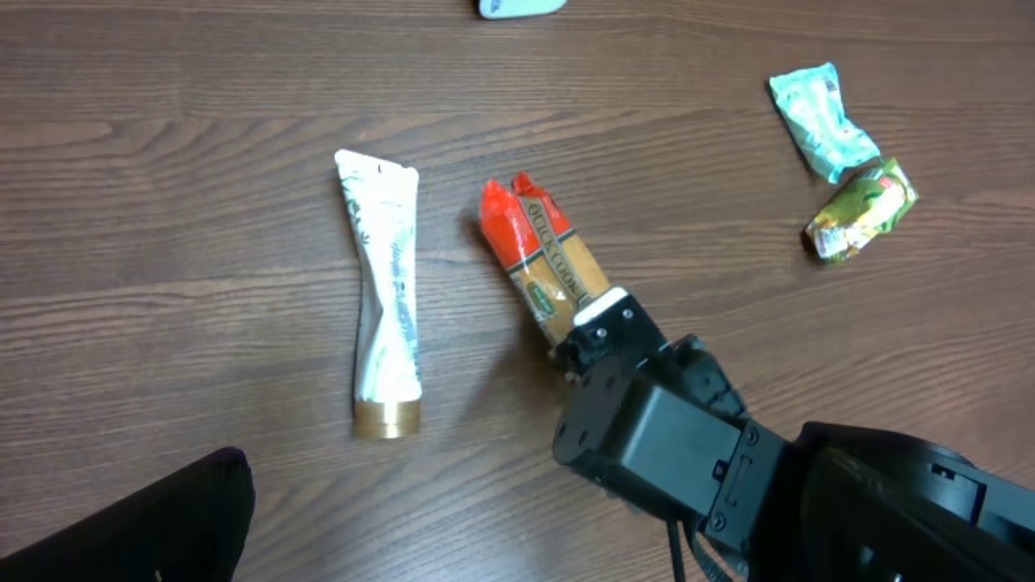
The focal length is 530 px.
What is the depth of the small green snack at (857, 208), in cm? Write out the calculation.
Physical size ≈ 6.1 cm
Edge pixels: (844, 188), (876, 235)
Apparent size = sqrt((876 - 844)^2 + (235 - 188)^2) = 57 px
Distance = focal length * physical size / apparent size = 530 * 6.1 / 57 = 56.7 cm
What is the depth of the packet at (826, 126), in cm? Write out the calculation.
Physical size ≈ 11.4 cm
Edge pixels: (797, 71), (848, 167)
Apparent size = sqrt((848 - 797)^2 + (167 - 71)^2) = 109 px
Distance = focal length * physical size / apparent size = 530 * 11.4 / 109 = 55.4 cm
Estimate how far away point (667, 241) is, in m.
0.51
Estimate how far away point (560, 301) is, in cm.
39.3
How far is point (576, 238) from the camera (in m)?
0.40
